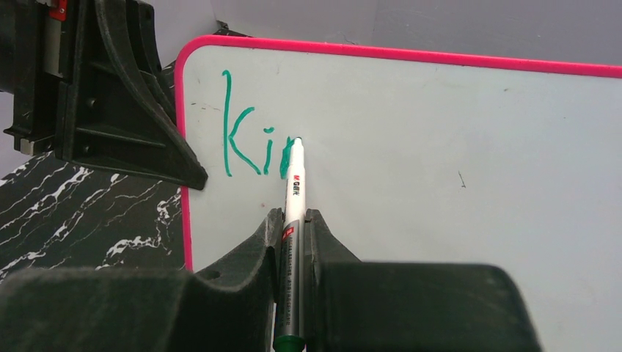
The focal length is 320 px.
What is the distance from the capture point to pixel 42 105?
0.558 feet

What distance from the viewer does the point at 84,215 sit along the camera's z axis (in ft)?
1.402

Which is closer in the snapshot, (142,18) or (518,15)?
(142,18)

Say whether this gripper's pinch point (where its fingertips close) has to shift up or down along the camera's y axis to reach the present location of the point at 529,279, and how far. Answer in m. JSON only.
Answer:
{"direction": "down", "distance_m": 0.046}

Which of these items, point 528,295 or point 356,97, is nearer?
point 356,97

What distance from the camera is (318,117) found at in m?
0.190

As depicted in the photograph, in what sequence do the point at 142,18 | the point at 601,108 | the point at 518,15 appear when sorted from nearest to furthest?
the point at 601,108 < the point at 142,18 < the point at 518,15

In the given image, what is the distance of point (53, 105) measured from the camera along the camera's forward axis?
17.5 centimetres

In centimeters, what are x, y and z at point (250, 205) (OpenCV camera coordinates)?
(-4.1, 1.8, 21.6)

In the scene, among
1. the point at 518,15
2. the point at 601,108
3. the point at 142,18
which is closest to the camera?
the point at 601,108

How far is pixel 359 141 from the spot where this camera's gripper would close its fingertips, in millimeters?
68

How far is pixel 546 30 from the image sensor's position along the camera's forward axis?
1.460 ft

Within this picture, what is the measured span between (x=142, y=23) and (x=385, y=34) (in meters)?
0.481

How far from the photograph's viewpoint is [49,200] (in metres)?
0.443

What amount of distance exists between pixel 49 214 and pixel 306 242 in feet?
1.588

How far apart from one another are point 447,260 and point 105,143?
228 mm

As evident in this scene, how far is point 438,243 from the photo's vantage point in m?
0.202

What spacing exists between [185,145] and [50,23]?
8.8cm

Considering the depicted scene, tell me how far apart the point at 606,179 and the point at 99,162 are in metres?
0.298

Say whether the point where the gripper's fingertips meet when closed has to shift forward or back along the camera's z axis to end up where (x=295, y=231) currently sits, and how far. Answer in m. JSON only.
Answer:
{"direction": "back", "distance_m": 0.024}

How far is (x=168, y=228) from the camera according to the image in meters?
0.414

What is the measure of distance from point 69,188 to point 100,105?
1.174 feet

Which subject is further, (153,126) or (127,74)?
(153,126)

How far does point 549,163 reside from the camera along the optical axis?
7.00 inches

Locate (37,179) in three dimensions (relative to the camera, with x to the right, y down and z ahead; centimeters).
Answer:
(-40.8, 0.0, 46.7)

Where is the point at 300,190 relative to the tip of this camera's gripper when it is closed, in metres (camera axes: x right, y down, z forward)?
(0.003, -0.012, 0.005)

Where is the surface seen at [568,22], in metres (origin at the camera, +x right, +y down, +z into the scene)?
(0.349, -0.213, 0.427)
